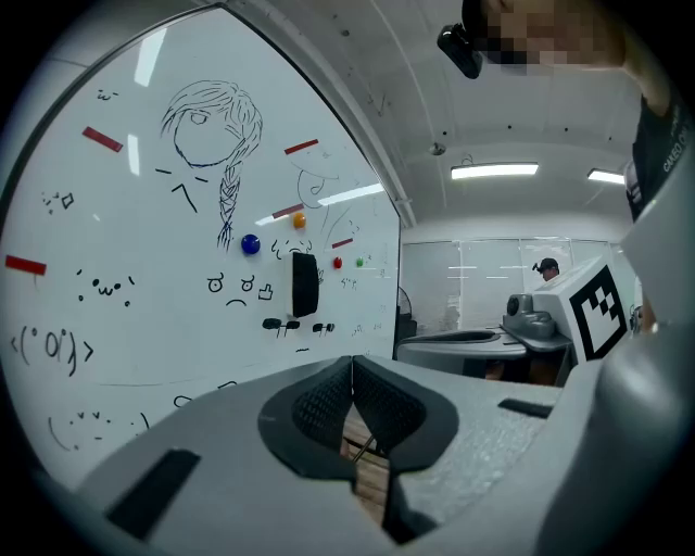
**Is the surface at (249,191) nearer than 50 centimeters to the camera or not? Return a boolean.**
true

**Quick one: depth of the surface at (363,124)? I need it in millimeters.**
approximately 1211 millimeters

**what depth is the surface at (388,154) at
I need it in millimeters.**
approximately 2049 millimeters

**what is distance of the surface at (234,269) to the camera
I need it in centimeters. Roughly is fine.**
approximately 20 centimeters

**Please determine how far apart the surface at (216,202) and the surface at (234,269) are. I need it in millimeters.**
approximately 96 millimeters

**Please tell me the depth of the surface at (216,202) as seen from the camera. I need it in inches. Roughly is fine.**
approximately 7 inches

